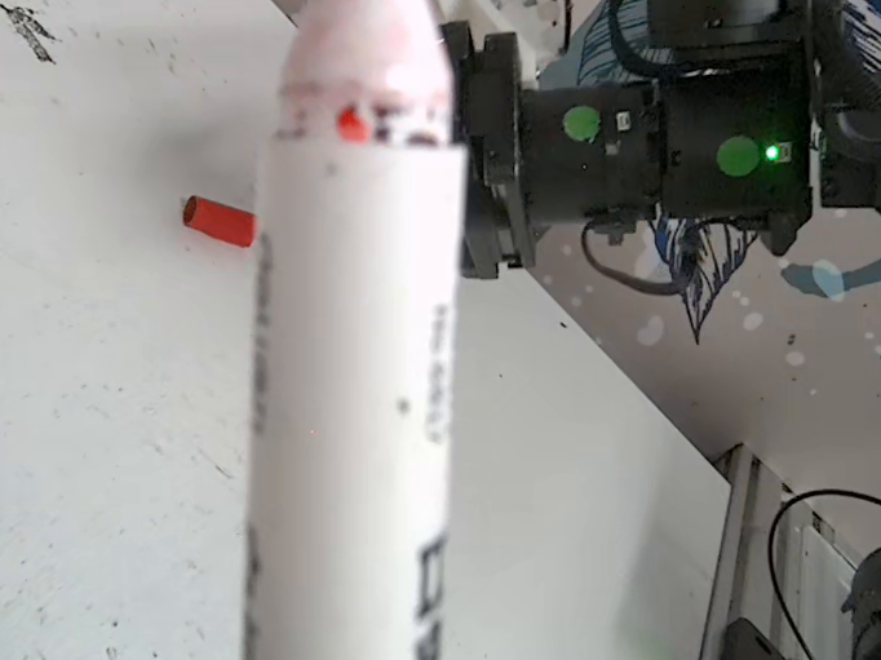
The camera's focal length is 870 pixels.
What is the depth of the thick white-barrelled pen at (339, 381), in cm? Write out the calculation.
True size ≈ 1.4 cm
Edges: (253, 378), (449, 387)
Size in the image = √((449 - 253)² + (387 - 378)²) = 196 px
Distance = focal length × true size / size in the image = 870 × 1.4 / 196 = 6.2 cm
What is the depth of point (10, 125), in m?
0.433
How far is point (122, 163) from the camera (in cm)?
46.5
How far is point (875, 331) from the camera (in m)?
0.626
